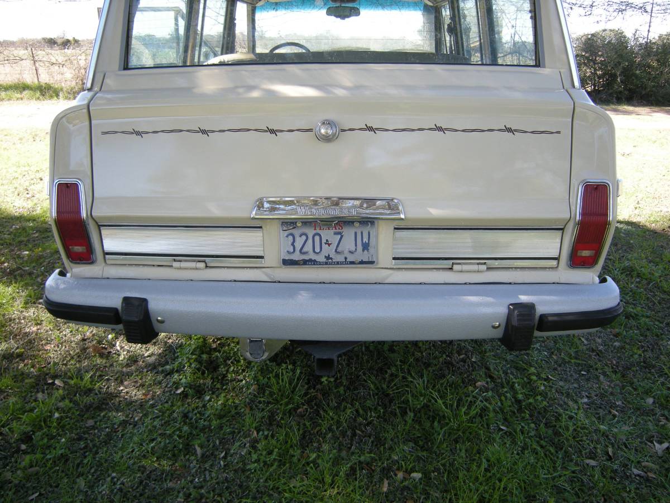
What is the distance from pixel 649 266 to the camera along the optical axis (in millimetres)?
4301

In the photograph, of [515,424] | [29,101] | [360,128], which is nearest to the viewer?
[360,128]

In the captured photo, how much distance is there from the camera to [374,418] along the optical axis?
266 cm

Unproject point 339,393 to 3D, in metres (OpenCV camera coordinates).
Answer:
(0.03, 0.79, 2.84)

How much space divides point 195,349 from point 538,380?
209 cm

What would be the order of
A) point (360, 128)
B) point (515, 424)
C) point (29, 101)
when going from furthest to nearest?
1. point (29, 101)
2. point (515, 424)
3. point (360, 128)

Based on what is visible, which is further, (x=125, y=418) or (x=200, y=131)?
(x=125, y=418)

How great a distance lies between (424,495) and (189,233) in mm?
1548

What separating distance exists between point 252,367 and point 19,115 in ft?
35.1

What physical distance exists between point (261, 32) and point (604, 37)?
1665 centimetres

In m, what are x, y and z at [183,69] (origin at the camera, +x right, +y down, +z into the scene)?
(-0.71, -0.86, 2.39)

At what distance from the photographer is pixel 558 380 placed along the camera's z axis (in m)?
3.00

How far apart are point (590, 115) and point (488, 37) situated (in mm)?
731

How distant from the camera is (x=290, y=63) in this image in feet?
8.05

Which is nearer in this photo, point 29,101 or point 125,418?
point 125,418

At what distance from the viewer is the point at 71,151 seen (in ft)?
7.28

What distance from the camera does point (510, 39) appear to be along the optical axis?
2.53 m

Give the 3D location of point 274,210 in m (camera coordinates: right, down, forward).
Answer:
(-0.26, -0.18, 2.18)

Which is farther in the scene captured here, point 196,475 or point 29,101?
point 29,101

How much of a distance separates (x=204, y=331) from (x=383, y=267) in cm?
83

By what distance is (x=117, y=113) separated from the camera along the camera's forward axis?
219 centimetres

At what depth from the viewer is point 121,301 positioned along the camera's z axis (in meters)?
2.21

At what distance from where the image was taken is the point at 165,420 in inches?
104
